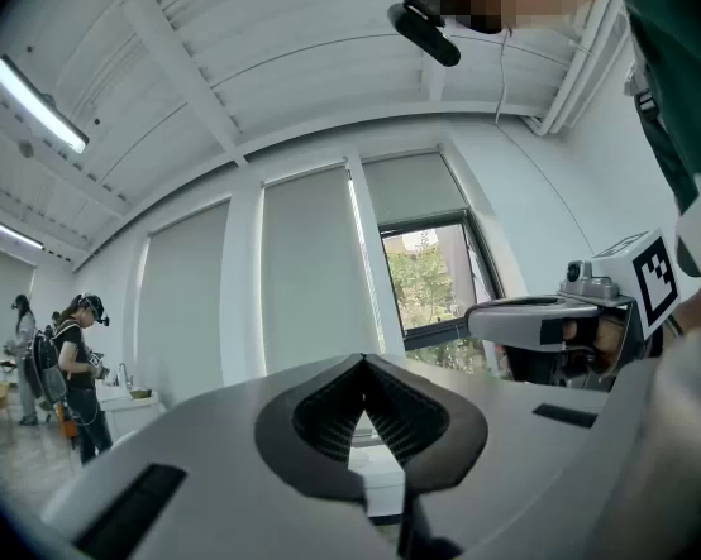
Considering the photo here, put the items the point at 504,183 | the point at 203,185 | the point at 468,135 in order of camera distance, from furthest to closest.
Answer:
the point at 203,185 → the point at 468,135 → the point at 504,183

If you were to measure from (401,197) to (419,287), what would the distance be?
25.97 inches

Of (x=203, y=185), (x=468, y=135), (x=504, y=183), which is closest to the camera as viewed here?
(x=504, y=183)

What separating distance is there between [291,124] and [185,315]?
1.756 meters

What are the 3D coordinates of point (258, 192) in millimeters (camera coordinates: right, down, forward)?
(-766, -709, 1404)

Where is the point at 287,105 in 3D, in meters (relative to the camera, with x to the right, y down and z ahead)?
(-0.499, -1.316, 1.086)

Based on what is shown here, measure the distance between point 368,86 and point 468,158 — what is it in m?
0.932

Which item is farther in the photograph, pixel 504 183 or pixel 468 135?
pixel 468 135

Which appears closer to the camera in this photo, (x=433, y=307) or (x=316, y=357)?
(x=316, y=357)

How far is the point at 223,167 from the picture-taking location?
1.437 meters

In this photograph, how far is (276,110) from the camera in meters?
1.107

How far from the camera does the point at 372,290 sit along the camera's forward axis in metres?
1.046

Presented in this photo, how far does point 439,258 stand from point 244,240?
1.394 m

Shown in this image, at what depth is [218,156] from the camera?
3.961ft

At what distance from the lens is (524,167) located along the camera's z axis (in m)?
0.978

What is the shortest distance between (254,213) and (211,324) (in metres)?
0.911

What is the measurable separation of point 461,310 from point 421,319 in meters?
0.308

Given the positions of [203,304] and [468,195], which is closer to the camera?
[468,195]

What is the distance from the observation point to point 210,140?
1191mm

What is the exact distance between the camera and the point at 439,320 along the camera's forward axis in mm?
1242

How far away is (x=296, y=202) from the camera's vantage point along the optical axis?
138.7 cm

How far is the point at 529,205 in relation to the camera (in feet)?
2.995

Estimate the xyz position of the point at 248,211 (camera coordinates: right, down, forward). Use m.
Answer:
(-0.758, -0.493, 1.271)
